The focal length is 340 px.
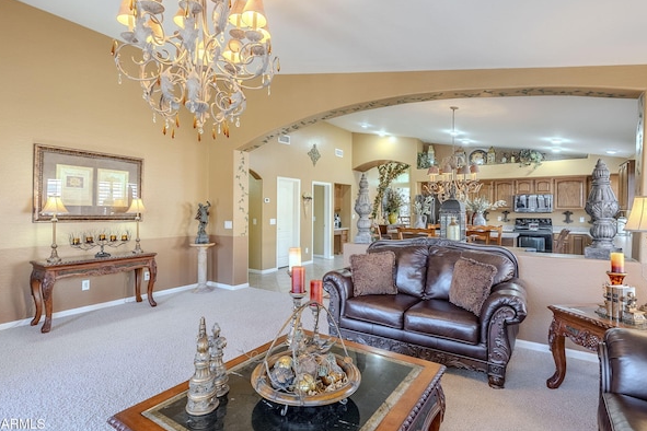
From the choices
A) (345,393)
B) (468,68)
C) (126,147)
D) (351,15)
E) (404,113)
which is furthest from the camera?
(404,113)

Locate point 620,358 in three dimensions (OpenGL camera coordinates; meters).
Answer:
(1.43, -0.69, -1.66)

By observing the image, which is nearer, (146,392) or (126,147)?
(146,392)

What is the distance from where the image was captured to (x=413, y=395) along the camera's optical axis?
1.56m

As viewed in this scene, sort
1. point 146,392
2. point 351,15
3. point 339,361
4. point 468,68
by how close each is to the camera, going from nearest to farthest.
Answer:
point 339,361
point 146,392
point 351,15
point 468,68

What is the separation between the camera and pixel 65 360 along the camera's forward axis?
2.90 meters

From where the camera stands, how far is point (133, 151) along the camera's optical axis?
187 inches

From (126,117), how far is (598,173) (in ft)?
18.3

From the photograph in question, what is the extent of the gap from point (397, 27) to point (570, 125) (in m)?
4.10

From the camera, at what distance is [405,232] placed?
582cm

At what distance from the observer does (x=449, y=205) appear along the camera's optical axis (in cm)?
404

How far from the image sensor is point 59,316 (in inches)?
160

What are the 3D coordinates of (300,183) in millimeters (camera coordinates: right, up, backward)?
(-551, 770, -7989)

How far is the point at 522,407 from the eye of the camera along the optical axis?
232 cm

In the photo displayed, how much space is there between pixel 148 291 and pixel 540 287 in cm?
465

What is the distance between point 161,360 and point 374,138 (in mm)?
7808

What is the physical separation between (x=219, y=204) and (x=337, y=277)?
10.3 feet

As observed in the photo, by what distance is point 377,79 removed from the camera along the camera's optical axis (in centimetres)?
423

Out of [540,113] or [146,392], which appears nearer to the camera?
[146,392]

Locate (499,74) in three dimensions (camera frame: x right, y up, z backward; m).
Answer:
(1.86, 1.49, -3.59)

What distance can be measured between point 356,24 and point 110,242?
13.2 ft

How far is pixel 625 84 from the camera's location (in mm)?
3089

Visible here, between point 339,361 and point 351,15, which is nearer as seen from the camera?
point 339,361
